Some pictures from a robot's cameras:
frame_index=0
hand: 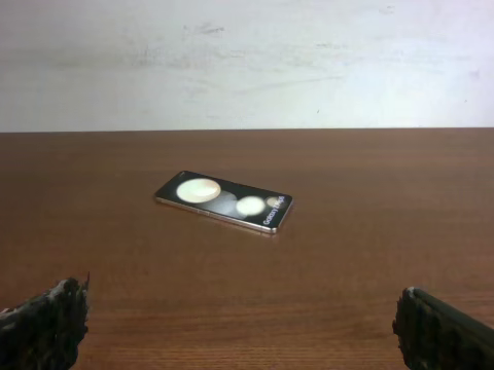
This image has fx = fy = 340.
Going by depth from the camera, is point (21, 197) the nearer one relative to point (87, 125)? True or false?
true
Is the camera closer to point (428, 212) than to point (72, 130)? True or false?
true
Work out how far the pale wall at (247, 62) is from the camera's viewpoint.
56.6 cm
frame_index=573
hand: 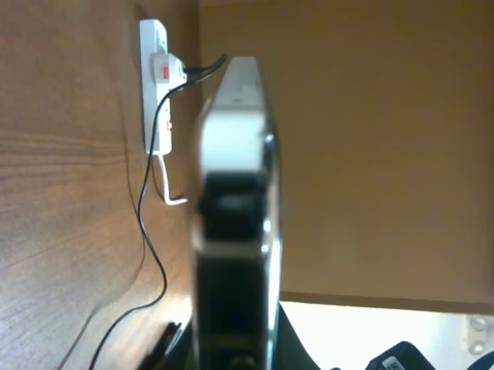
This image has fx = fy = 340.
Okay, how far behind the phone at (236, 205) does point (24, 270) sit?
21.8 cm
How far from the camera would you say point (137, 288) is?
48.3 cm
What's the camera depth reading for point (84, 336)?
35.0 cm
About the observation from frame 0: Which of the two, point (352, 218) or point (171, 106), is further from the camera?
point (171, 106)
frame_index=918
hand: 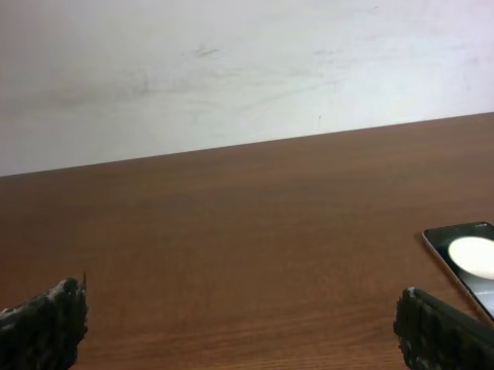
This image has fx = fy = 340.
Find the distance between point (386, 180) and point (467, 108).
29.5 cm
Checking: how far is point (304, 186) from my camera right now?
48.2 cm
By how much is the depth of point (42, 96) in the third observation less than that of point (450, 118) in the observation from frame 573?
22.1 cm
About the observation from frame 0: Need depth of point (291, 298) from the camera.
30.0 cm
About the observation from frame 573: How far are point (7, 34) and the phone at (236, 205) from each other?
30.7 cm
